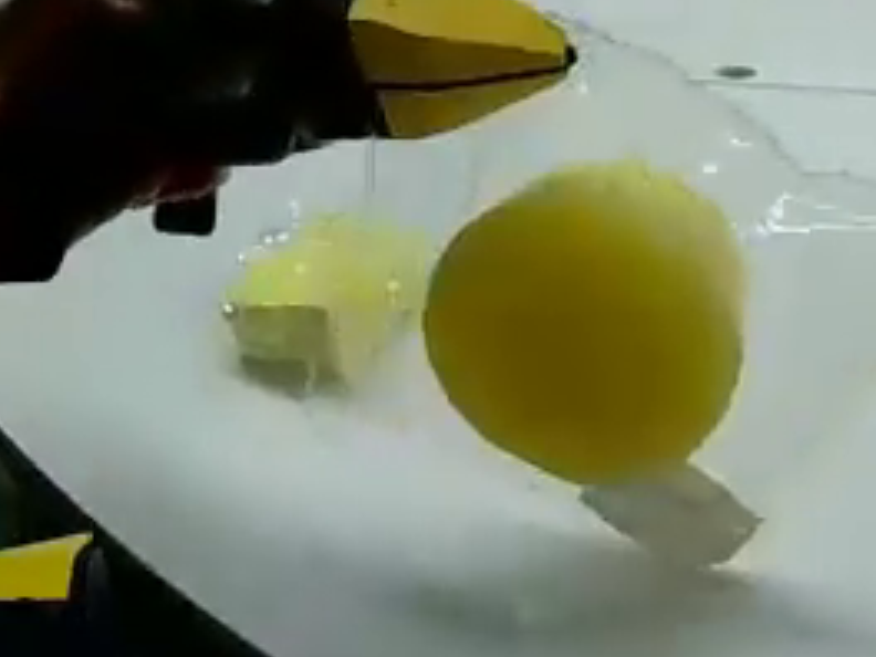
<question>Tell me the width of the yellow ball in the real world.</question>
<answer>2.9 in</answer>
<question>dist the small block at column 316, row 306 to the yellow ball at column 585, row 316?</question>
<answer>7.4 in</answer>
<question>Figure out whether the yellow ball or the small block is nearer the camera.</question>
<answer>the yellow ball</answer>
